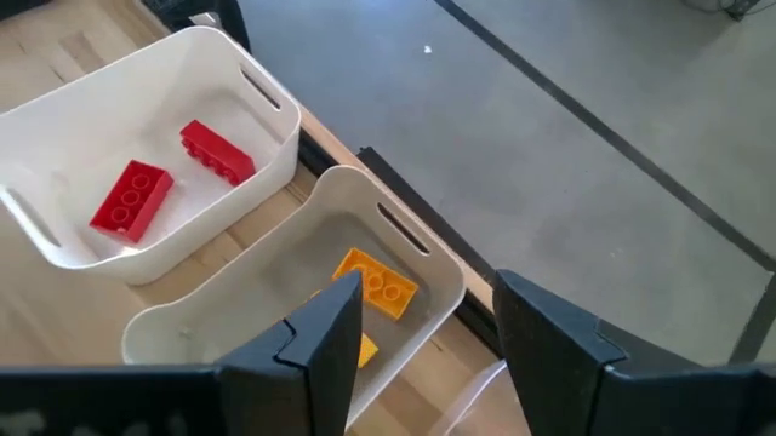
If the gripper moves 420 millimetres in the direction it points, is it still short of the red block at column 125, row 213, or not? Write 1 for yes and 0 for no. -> 0
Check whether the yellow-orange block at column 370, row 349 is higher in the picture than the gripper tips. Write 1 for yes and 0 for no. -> 0.
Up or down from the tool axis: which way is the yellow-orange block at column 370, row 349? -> Down.
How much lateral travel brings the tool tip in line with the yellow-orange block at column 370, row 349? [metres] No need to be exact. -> Left: 0.03 metres.
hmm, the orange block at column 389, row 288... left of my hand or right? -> Left.
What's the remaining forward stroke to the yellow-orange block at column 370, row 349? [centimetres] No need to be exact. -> Approx. 15 centimetres.
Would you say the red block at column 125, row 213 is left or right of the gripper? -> Left.
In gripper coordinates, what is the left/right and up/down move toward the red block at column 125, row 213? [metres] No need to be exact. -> Left: 0.23 metres, down: 0.05 metres.
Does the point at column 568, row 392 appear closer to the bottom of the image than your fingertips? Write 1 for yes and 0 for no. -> 1.
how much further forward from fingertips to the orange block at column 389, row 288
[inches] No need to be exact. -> Approx. 8 inches.
